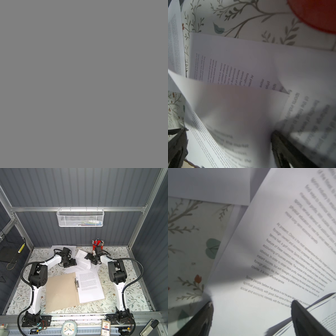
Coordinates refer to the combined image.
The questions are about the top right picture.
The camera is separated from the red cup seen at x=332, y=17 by 7.6cm.
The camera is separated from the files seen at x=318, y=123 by 8.7cm.
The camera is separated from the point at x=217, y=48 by 12.9cm.
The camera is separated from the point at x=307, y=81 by 8.7cm.
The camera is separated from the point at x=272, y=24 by 9.3cm.
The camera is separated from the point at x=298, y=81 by 8.9cm.
